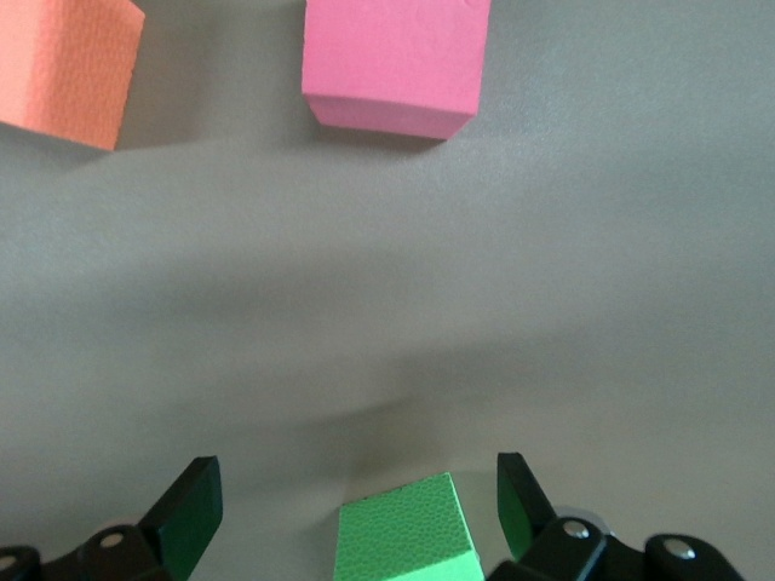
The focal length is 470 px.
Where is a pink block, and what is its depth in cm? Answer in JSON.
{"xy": [391, 65], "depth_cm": 15.4}
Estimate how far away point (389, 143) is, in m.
0.214
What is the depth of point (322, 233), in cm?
21.9
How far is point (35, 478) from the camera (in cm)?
23.3
